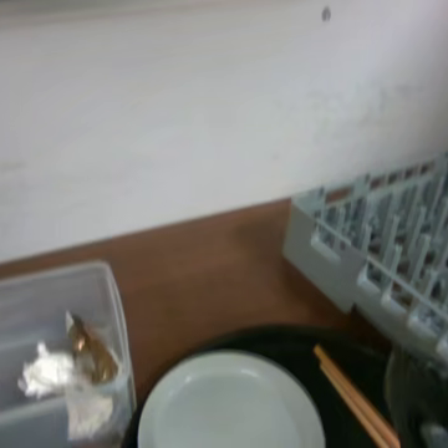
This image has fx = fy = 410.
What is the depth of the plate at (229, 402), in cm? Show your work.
True size ≈ 17.5 cm
Edges: (148, 399), (310, 399)
Apparent size = 310 - 148 = 162 px
Distance from the camera = focal length * true size / apparent size = 410 * 17.5 / 162 = 44.3 cm
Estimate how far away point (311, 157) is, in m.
0.79
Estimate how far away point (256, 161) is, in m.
0.75
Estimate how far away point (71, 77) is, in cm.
57.4
